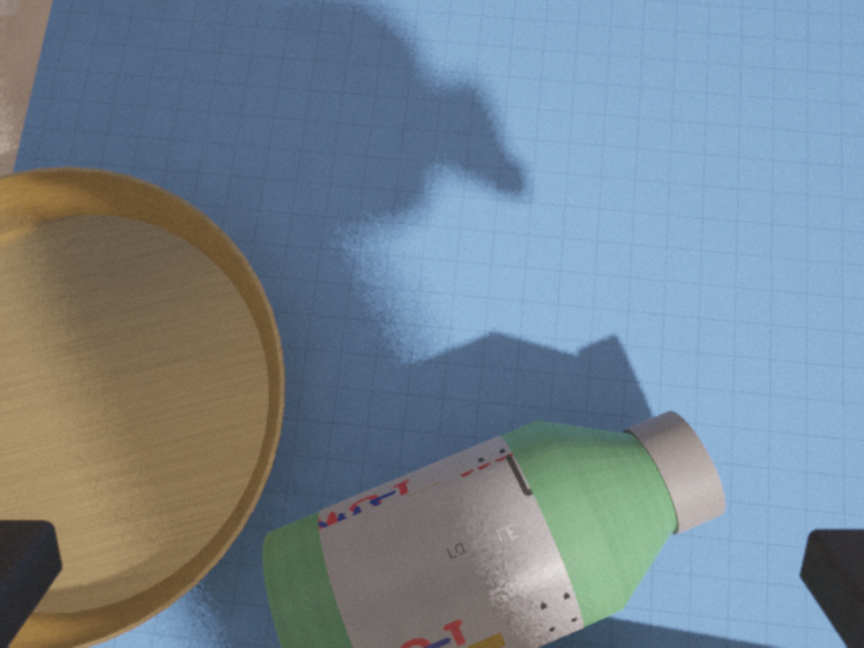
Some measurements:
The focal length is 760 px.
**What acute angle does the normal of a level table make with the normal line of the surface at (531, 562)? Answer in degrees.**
9

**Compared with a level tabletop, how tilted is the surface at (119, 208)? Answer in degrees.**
58

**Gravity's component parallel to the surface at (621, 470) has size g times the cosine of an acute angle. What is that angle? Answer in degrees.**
54

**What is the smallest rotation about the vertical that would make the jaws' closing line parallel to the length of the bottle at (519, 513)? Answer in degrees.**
23

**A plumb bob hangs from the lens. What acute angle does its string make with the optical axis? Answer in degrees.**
12

